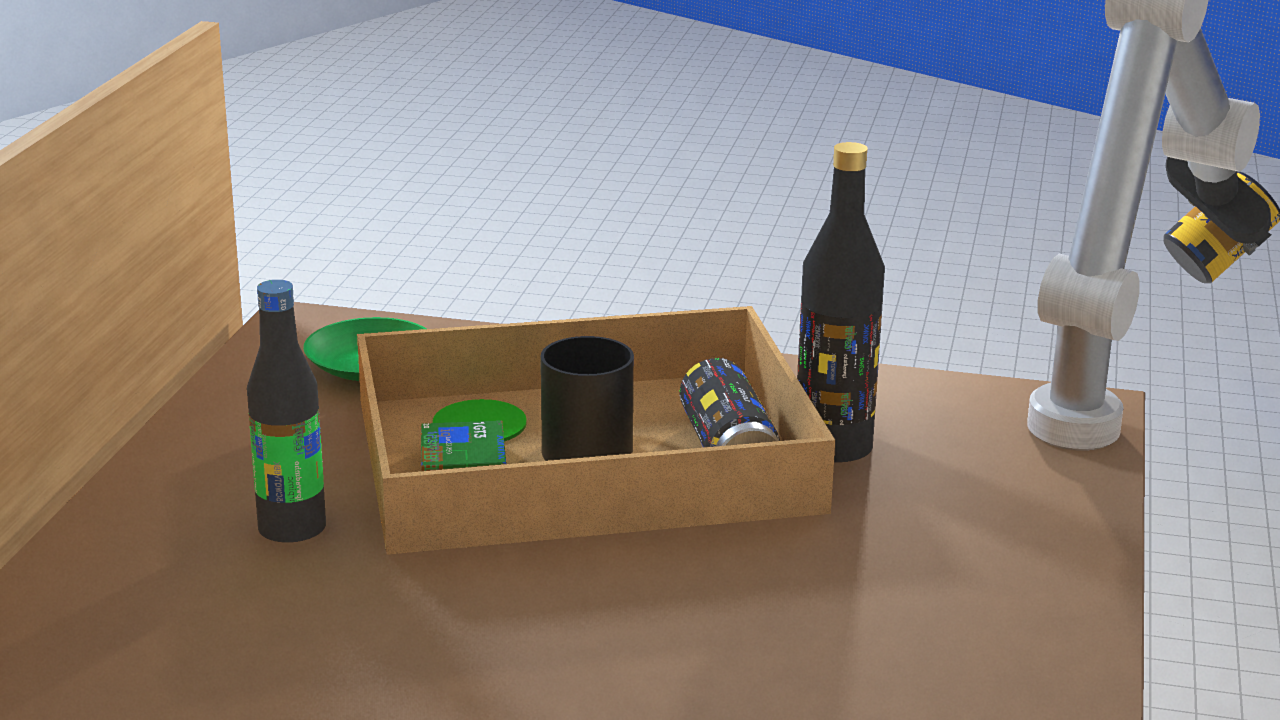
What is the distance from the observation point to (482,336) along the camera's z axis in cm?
200.4

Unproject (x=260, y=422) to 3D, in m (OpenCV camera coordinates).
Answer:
(-0.324, 0.053, 1.721)

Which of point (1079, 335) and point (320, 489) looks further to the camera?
point (1079, 335)

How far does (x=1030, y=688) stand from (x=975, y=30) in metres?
3.620

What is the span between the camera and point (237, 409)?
6.556ft

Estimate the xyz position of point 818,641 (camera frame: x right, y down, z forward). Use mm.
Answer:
(145, 228, 1634)

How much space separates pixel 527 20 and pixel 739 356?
11.878 ft

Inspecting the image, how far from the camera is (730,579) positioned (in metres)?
1.719

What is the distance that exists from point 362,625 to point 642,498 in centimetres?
27.9

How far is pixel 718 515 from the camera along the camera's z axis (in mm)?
1800

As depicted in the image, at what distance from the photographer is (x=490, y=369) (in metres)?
2.021

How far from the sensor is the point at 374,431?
5.893 ft

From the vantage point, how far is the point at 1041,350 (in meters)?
3.634

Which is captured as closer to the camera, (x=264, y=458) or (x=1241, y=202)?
(x=264, y=458)

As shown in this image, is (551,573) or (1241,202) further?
(1241,202)

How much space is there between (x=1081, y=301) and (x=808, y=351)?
26.0cm

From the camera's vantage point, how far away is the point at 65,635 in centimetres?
163.0
